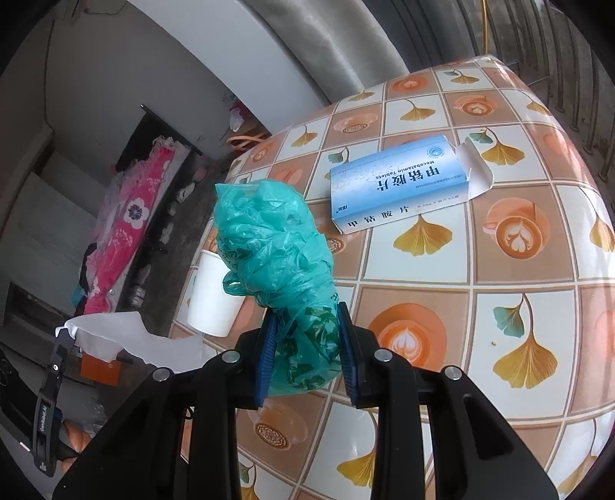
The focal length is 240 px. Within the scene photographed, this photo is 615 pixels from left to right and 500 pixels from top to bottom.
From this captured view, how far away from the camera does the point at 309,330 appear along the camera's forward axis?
9.8cm

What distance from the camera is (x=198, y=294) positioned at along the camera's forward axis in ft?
0.77

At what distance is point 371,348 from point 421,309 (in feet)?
0.34

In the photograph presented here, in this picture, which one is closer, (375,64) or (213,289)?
(213,289)

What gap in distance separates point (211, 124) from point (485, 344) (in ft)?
6.86

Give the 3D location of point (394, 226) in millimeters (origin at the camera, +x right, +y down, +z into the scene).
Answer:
(82, -26, 208)

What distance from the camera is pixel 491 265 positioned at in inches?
5.54

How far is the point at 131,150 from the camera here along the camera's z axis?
1937 mm

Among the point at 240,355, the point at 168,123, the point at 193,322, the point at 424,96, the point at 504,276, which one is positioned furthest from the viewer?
the point at 168,123

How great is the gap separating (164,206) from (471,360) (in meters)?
2.18

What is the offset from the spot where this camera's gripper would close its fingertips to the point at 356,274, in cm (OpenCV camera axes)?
(4.4, -1.9, 8.0)

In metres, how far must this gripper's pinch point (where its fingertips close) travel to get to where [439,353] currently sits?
0.10

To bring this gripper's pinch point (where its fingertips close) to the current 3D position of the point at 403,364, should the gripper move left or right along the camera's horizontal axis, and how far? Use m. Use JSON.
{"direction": "right", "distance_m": 0.032}

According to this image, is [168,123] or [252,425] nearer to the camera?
[252,425]

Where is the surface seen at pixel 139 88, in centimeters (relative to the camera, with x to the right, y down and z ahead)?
(-144.4, -144.1, 127.3)

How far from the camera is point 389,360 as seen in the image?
0.236 ft

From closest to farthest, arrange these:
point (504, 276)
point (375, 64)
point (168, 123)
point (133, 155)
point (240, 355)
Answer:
point (240, 355) → point (504, 276) → point (375, 64) → point (168, 123) → point (133, 155)

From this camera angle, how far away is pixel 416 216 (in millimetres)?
199

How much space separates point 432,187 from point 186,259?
1.62m

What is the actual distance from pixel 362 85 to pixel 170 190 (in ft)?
5.97

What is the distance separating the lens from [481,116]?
19.4 centimetres

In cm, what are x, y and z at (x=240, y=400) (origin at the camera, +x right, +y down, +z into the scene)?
(-2.1, 4.7, 6.3)

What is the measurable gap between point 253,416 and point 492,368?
0.21m

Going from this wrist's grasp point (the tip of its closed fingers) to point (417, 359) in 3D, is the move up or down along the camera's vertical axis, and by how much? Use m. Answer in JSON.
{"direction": "down", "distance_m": 0.039}

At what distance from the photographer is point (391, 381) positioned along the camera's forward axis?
0.205 ft

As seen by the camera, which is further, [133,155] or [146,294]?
[133,155]

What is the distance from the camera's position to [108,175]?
8.303ft
